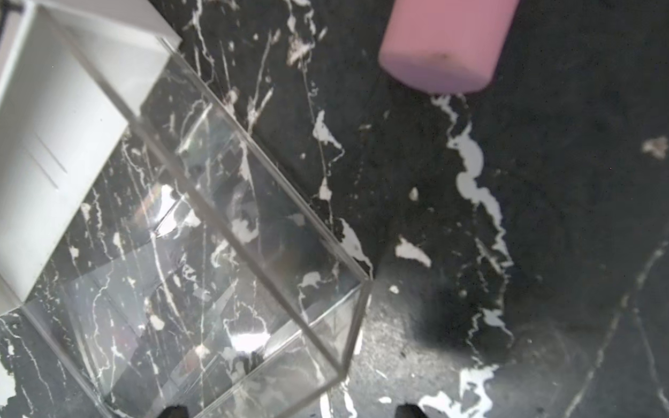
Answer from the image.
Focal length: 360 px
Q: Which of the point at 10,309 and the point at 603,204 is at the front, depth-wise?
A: the point at 603,204
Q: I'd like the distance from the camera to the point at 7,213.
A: approximately 5.9 inches
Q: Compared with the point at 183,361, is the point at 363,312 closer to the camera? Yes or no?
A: yes
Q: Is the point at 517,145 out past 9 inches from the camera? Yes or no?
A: no
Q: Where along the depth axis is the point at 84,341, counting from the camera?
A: approximately 6.2 inches
